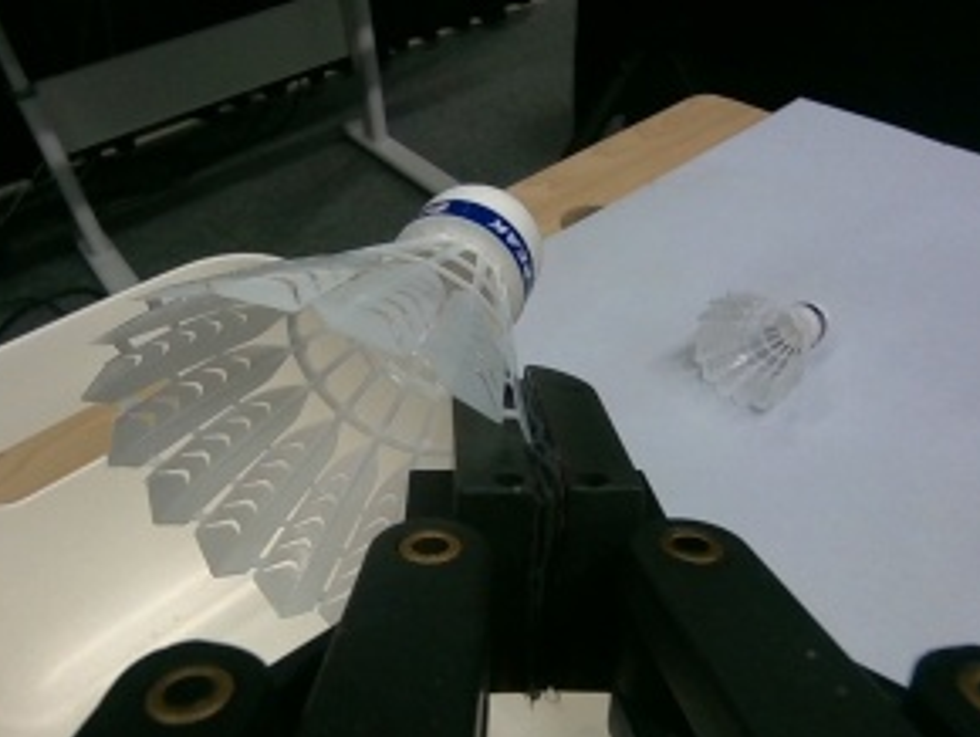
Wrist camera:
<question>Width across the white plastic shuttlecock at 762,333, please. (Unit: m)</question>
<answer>0.06</answer>
